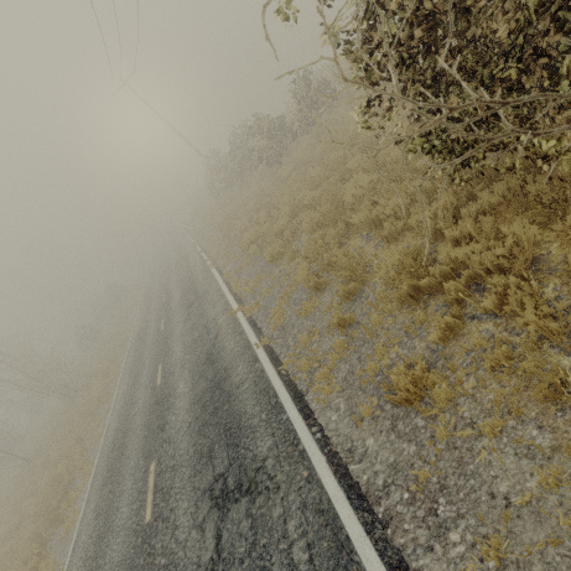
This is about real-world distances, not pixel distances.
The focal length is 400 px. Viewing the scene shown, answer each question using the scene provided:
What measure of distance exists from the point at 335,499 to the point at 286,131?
22.7 meters

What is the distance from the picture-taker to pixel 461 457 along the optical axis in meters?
3.81

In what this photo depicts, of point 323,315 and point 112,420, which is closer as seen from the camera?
point 323,315

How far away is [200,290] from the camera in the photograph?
17.9m

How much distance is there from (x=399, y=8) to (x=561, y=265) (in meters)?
3.40

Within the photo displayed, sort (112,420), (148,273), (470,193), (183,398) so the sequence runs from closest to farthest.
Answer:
1. (470,193)
2. (183,398)
3. (112,420)
4. (148,273)

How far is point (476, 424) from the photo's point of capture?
390cm

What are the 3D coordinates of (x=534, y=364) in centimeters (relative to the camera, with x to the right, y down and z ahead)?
(241, 77, 372)

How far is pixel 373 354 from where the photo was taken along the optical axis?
588cm

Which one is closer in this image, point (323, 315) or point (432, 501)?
point (432, 501)

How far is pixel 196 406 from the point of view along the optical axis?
30.9 ft

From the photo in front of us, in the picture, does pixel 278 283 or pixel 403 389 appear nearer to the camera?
pixel 403 389

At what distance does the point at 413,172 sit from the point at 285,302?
419 centimetres

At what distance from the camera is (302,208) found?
13.2 m

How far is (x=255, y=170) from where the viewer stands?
26715mm

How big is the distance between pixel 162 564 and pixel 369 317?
511 cm

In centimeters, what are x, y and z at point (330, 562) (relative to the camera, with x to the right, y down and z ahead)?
(47, 286, 403)

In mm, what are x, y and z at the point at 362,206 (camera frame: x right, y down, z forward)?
(1755, -1798, 8938)

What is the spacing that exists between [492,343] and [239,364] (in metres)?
5.97

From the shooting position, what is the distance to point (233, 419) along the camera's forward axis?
7617 millimetres

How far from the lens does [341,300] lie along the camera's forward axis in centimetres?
757

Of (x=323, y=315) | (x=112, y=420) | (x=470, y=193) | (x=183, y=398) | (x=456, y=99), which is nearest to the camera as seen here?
(x=456, y=99)

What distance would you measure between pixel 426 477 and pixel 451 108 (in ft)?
11.5
